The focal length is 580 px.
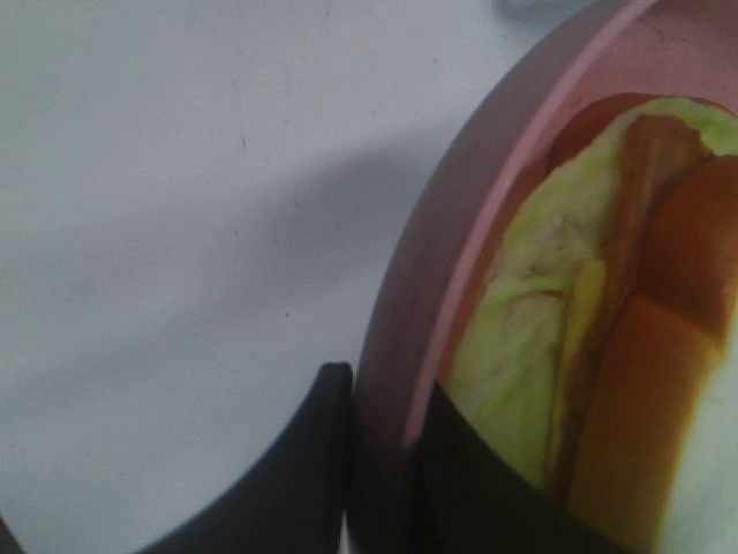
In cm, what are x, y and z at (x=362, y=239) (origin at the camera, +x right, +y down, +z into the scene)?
(-0.4, -0.9, 34.5)

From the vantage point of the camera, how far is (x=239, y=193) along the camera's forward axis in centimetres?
29.6

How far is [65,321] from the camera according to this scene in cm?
26.1

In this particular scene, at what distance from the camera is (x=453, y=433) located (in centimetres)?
8.8

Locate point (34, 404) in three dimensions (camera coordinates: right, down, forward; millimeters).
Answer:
(-150, 67, 260)

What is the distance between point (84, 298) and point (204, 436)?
100mm

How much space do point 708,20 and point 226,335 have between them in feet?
0.822

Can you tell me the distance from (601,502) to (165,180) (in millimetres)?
231

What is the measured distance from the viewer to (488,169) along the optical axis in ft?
0.283

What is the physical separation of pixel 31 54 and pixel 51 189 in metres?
0.055

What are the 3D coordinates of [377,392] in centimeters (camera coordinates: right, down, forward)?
(0.1, 2.1, 8.9)

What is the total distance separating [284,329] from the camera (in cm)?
32.7

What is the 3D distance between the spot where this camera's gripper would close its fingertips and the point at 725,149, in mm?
94

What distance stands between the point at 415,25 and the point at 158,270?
19.9 centimetres

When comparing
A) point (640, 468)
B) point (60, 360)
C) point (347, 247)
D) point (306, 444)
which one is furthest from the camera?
point (347, 247)

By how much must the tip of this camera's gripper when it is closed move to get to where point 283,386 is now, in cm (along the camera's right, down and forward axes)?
(-5.0, 4.5, 21.3)

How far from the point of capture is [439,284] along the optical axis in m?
0.083

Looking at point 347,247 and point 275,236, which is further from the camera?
point 347,247

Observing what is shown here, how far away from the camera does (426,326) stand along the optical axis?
3.27 inches

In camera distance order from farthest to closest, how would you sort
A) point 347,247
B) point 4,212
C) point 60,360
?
point 347,247 → point 60,360 → point 4,212

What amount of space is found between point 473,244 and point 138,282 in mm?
230

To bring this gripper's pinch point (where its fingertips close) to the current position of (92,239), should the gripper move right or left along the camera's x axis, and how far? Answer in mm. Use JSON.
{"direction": "left", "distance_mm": 124}

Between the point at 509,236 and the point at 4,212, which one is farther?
the point at 4,212

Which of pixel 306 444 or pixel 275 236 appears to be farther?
pixel 275 236

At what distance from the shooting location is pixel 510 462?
0.116 m

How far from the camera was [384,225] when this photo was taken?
0.353m

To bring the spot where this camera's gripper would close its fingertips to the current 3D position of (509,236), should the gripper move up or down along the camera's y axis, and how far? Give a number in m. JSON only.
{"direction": "up", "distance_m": 0.035}
